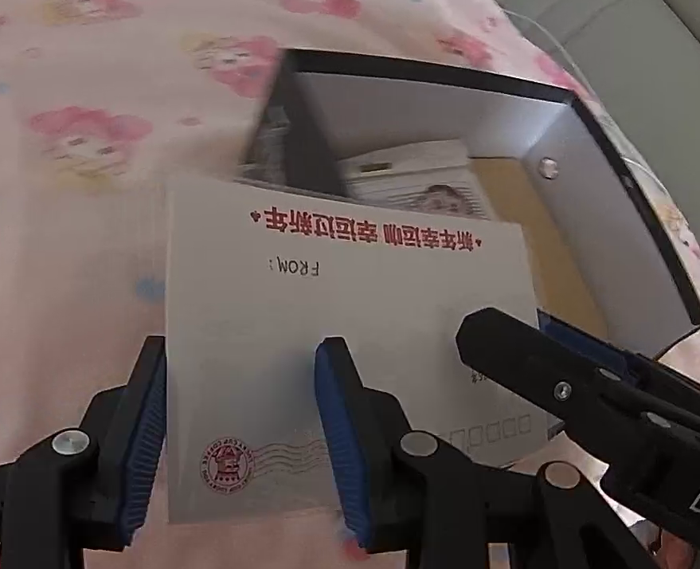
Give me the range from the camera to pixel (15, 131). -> 26.2 centimetres
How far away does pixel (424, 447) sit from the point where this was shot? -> 8.5 centimetres
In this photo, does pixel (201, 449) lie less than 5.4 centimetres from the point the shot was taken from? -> No
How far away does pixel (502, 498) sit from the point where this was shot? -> 7.7 centimetres
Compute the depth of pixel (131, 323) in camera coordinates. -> 25.3 centimetres
